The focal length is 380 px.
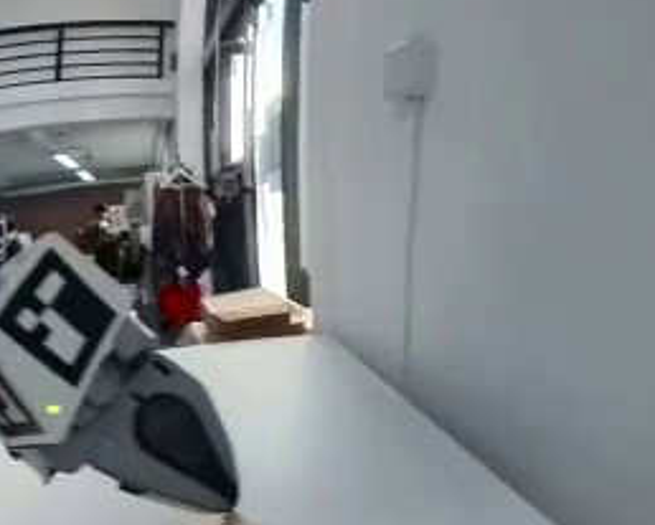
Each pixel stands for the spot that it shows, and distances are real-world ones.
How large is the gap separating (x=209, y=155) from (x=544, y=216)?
4076mm

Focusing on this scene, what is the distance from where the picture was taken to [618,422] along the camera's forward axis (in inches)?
10.89

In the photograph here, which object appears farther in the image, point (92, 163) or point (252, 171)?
point (92, 163)

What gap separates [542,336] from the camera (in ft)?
1.22

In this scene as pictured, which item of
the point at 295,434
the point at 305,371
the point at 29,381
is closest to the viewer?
the point at 29,381

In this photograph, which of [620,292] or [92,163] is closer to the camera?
[620,292]

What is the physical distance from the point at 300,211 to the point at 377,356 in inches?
50.16

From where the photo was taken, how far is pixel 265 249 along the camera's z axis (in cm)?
249.2

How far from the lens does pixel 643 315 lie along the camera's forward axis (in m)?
0.27

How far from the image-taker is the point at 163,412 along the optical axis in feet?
0.79

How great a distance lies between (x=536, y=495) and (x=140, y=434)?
414 mm

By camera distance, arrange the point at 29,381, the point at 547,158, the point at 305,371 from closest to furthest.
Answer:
the point at 29,381 → the point at 547,158 → the point at 305,371

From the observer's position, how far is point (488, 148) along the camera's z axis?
45.5 centimetres

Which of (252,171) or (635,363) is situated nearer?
(635,363)

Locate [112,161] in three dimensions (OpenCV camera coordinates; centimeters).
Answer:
(-265.6, -135.2, 472.5)

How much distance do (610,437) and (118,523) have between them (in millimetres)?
478

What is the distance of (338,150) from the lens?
0.83m

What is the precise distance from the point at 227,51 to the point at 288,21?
163.7 centimetres

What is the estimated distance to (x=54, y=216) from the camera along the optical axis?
445.8cm

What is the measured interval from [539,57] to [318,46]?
615 mm

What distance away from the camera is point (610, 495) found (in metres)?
0.27

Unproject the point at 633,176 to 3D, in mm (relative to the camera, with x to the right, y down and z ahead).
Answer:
(263, -93, 287)

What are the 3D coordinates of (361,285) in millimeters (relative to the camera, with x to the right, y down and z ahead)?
(67, 44, 765)
